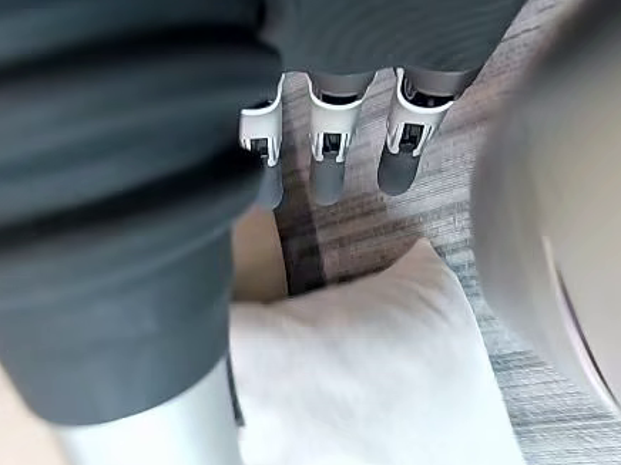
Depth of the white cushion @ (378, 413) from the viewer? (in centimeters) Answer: Somewhere near 35 centimeters.
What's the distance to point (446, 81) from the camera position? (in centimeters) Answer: That's 12 centimeters.
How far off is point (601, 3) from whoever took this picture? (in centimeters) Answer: Around 11 centimeters.
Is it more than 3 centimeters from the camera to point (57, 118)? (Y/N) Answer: Y
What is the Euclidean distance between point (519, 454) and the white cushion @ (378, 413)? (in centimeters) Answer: Estimated: 24 centimeters.
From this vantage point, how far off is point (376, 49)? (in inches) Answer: 4 inches or so.
